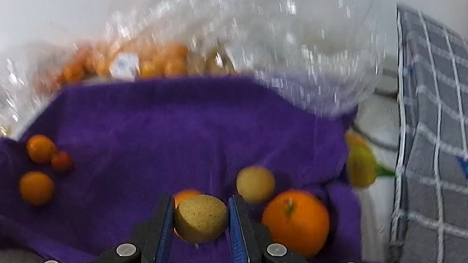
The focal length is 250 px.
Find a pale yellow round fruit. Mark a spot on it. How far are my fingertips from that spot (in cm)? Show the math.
Where the fingertips would meet: pixel (202, 207), depth: about 12.9 cm
Pale yellow round fruit: pixel (256, 183), depth: about 16.3 cm
Ahead = object depth - fingertip depth = 16.3 - 12.9 = 3.4 cm
Right of the fingertips: about 3.6 cm
Down from the fingertips: about -0.6 cm
Distance = sqrt(ahead^2 + right^2 + down^2) = sqrt(3.4^2 + 3.6^2 + (-0.6)^2) = 5.0 cm
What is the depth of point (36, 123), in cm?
26.4
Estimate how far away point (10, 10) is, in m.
0.418
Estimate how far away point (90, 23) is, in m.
0.422
